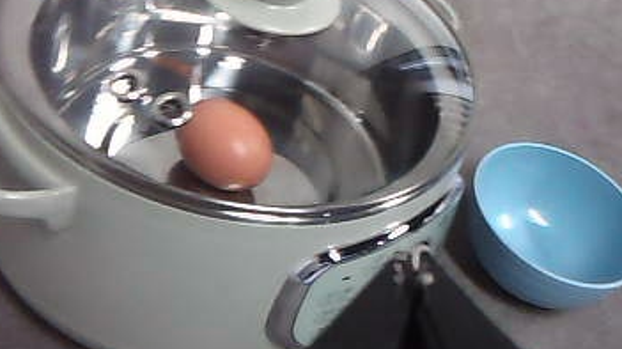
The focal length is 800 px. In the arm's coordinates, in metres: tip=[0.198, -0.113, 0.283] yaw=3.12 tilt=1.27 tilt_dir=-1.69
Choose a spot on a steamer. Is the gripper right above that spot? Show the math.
Steamer: at (188, 273)
Going straight down, the gripper lands: below the image
Offset right in the image ≈ -0.044 m
Offset up in the image ≈ 0.134 m
Image right, in the arm's axes = (cos(yaw), sin(yaw)) = (cos(3.12), sin(3.12)) = (-1.000, 0.022)
Image up, in the arm's axes = (-sin(yaw), cos(yaw)) = (-0.022, -1.000)
Move = offset right × image right + offset up × image up = -0.044 × (-1.000, 0.022) + 0.134 × (-0.022, -1.000) = (0.041, -0.135) m
Goal = tip + move = (0.198, -0.113) + (0.041, -0.135) = (0.239, -0.248) m
Length of the move = √(0.041² + (-0.135)²) = 0.141 m
Lined up (within 0.02 m)? 0.141 ≥ 0.02, so no
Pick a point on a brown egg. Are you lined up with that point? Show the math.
Brown egg: at (225, 142)
Going straight down, the gripper lands: below the image
Offset right in the image ≈ -0.044 m
Offset up in the image ≈ 0.234 m
Image right, in the arm's axes = (cos(yaw), sin(yaw)) = (cos(3.12), sin(3.12)) = (-1.000, 0.022)
Image up, in the arm's axes = (-sin(yaw), cos(yaw)) = (-0.022, -1.000)
Move = offset right × image right + offset up × image up = -0.044 × (-1.000, 0.022) + 0.234 × (-0.022, -1.000) = (0.039, -0.235) m
Goal = tip + move = (0.198, -0.113) + (0.039, -0.235) = (0.237, -0.348) m
Length of the move = √(0.039² + (-0.235)²) = 0.238 m
Lined up (within 0.02 m)? 0.238 ≥ 0.02, so no
